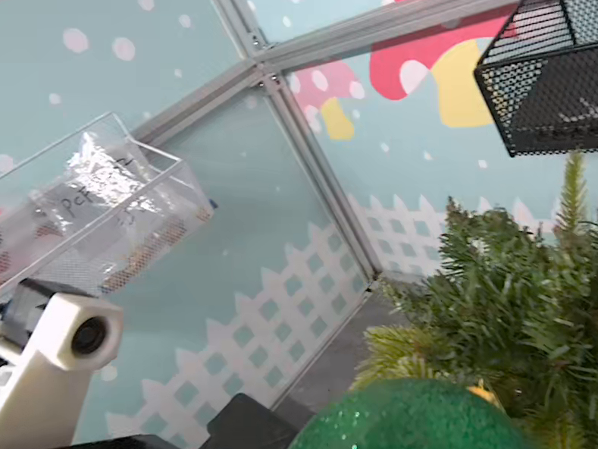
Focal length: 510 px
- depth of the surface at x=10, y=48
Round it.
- 72 cm
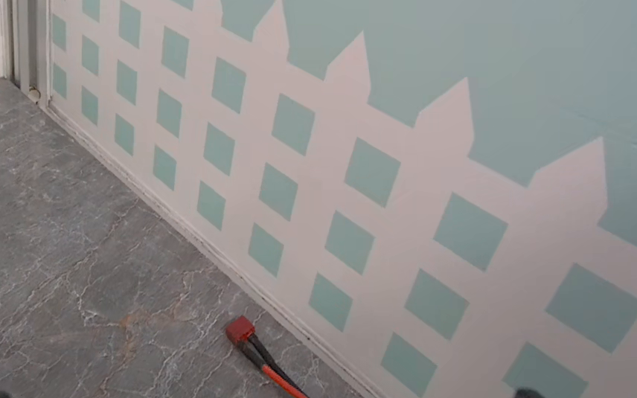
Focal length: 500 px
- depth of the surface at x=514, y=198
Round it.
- 26 cm
